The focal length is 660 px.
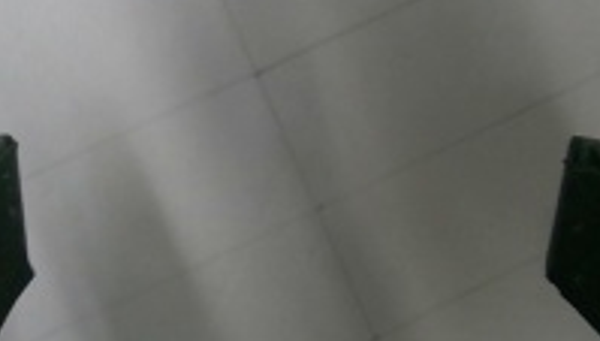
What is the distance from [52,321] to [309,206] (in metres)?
0.056

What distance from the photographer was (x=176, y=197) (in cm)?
13.0

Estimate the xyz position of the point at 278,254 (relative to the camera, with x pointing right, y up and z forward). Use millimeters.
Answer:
(-5, -17, 135)

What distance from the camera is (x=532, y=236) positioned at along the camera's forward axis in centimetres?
14.7

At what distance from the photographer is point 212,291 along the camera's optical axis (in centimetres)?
13.3

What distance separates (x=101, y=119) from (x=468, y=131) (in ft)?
0.251

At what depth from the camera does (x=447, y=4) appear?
0.140 meters

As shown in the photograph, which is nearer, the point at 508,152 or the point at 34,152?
the point at 34,152

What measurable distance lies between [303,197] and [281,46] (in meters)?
0.031

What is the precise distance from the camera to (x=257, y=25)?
0.132m

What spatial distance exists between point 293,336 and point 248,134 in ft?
0.141

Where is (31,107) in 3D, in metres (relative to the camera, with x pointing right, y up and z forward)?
(-0.053, 0.012, 0.123)

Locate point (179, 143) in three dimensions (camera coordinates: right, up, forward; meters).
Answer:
(-0.024, 0.005, 0.130)

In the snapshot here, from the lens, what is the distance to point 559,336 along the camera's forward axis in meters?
0.150

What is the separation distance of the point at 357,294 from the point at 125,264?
0.048 metres

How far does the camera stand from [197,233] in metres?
0.132

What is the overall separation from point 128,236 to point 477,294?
75 millimetres

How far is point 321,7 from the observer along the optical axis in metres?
0.134

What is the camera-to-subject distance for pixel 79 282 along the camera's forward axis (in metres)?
0.127
